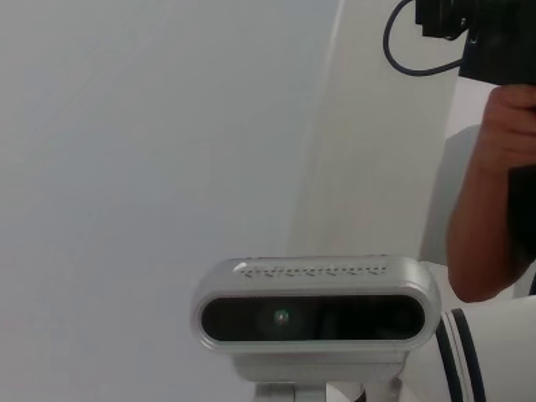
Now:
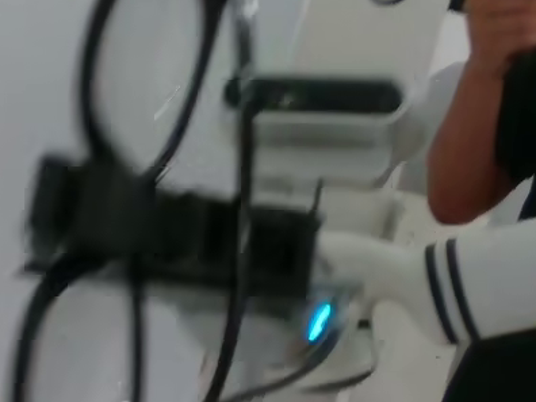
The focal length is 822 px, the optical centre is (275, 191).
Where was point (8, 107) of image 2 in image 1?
[36, 222]
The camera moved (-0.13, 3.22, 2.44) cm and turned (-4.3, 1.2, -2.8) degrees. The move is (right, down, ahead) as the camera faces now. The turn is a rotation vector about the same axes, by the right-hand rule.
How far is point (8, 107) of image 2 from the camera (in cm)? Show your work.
Same point in image 1: (36, 222)
Lens distortion: small
Corrected for the turn = (36, 222) rotated by (4.3, -1.2, 2.8) degrees = (17, 148)
Shift in y = 148 − 107 = 41 px
Pixels from centre = 148 − 191 = -43 px
Depth = (focal length × move down − pixels from centre × move ahead) ÷ shift = (822 × 3.22 − (-43) × 2.44) ÷ 41 = (2646.84 − (-104.92)) ÷ 41 = 2751.76 ÷ 41 = 67.1 cm
